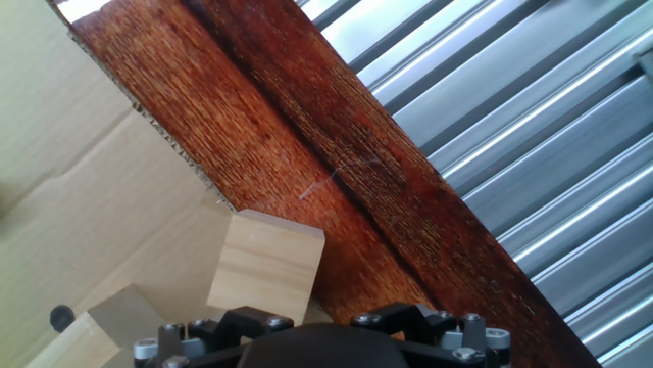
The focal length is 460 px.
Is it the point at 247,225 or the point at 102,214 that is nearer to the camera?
the point at 247,225

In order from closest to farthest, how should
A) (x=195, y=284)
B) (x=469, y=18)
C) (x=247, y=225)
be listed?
(x=247, y=225)
(x=469, y=18)
(x=195, y=284)

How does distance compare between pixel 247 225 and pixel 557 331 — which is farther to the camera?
pixel 557 331

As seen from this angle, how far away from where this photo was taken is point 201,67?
1.122ft

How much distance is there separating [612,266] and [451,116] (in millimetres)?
160

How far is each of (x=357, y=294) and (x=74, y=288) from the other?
0.217m

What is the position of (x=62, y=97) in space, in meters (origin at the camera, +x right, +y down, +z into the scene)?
(-0.199, -0.061, 0.345)

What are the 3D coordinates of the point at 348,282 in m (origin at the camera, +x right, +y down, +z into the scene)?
(0.014, 0.078, 0.348)

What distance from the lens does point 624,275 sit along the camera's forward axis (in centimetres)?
33.7

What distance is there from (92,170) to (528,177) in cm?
32.2

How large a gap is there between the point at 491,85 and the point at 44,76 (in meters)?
0.329

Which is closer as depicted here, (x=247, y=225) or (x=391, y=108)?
(x=247, y=225)

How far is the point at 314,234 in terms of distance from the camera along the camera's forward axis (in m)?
0.299

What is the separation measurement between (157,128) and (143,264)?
0.339 feet

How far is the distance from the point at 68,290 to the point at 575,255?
382mm

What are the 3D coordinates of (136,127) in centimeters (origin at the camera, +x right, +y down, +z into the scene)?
(-14.4, -3.9, 34.4)

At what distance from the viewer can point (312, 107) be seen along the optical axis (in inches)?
13.34

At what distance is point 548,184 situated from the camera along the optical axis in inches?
13.17

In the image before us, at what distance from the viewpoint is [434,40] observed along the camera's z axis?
0.331m

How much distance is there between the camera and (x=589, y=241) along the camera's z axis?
33.6 centimetres

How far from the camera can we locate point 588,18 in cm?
32.3

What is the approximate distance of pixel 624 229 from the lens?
334 mm

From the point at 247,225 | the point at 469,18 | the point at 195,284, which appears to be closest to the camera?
the point at 247,225
